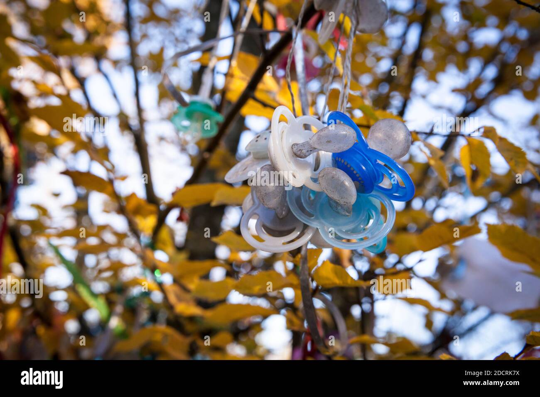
From the camera, how far is the blue pacifier at (375, 160) in centimetres? Return JSON.
=> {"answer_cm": 25.7}
Can you estimate how wide the white pacifier at (305, 147) actually is in centimetres? Return JSON.
=> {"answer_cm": 3.6}
Ignore everything else; how wide is the bunch of pacifiers in centimetres? Return JSON.
=> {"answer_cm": 7.0}
Does the pacifier handle ring at (372, 237) fit in 1 centimeter of space side to side? Return JSON.
=> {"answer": false}
